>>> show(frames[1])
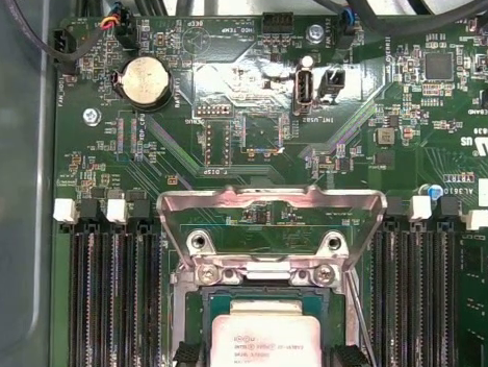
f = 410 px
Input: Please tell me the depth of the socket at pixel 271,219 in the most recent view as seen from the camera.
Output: 0.172 m
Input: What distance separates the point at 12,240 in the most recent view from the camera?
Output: 0.152 m
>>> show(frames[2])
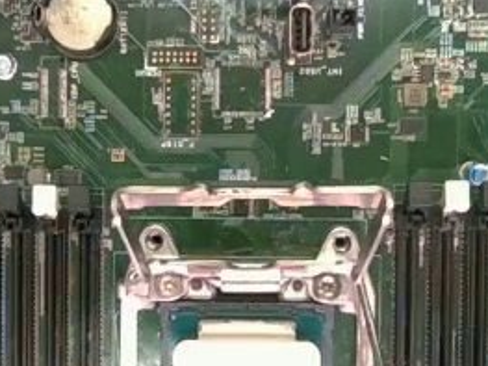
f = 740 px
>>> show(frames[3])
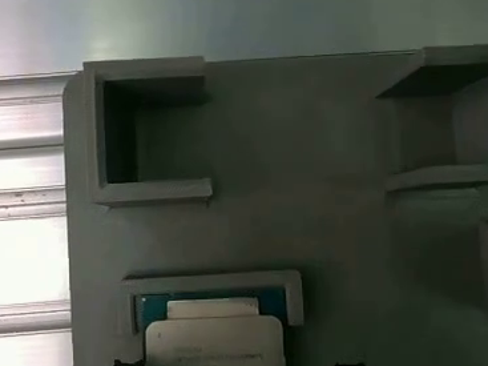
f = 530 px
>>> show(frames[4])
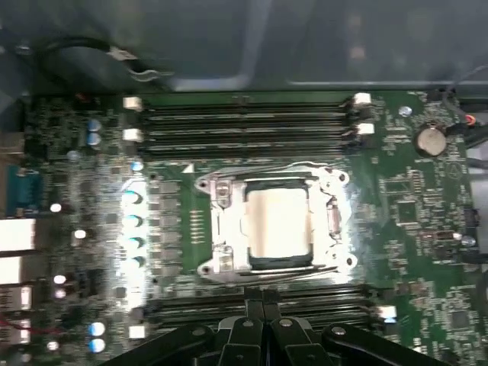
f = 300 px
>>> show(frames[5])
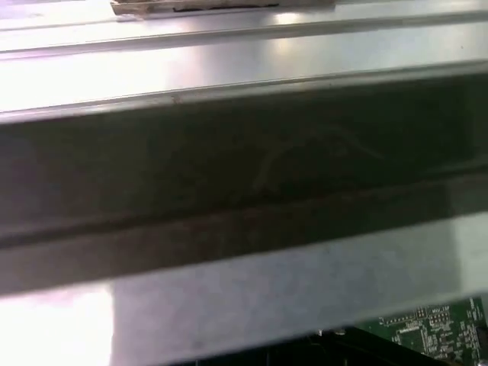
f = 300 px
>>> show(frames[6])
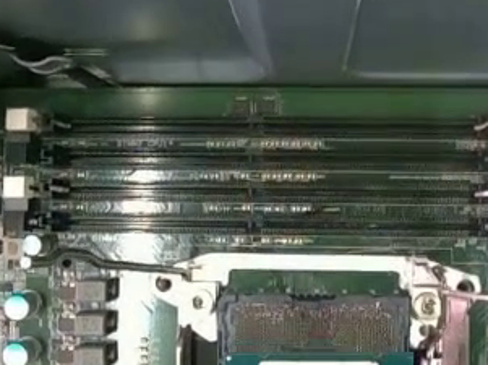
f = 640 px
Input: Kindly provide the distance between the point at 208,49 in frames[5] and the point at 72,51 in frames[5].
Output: 0.090 m
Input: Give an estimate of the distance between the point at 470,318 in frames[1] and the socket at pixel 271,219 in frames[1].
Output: 0.085 m
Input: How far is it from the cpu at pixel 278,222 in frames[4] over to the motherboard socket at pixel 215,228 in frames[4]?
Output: 0.041 m
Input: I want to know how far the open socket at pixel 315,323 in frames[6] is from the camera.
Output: 0.196 m
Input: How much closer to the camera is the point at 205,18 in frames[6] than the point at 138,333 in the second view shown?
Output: 0.068 m
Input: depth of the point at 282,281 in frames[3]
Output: 0.168 m
